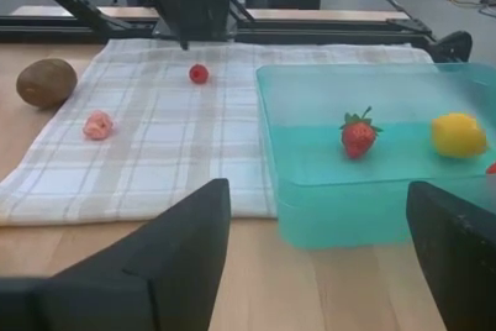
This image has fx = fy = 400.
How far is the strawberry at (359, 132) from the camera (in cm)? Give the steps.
Physical size ≈ 3.9 cm
Opposite edges: (351, 114), (368, 150)
Apparent size = sqrt((368 - 351)^2 + (150 - 114)^2) = 40 px
Distance = focal length * physical size / apparent size = 400 * 3.9 / 40 = 39.0 cm
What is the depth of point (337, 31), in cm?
65.2
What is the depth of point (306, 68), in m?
0.406
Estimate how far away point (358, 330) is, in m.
0.252
